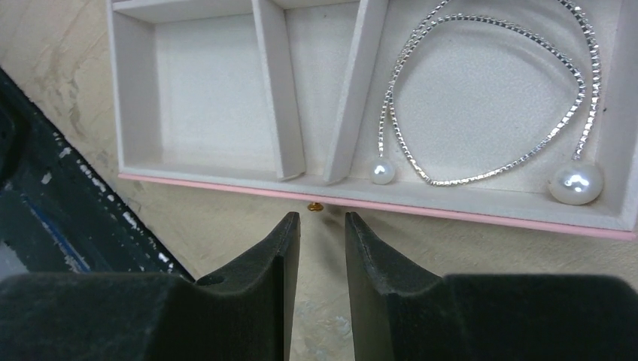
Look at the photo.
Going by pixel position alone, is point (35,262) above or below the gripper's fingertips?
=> Below.
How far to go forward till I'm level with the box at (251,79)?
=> 6.3 cm.
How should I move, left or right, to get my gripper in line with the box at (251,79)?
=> Left.
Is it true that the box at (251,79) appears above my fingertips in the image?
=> Yes.
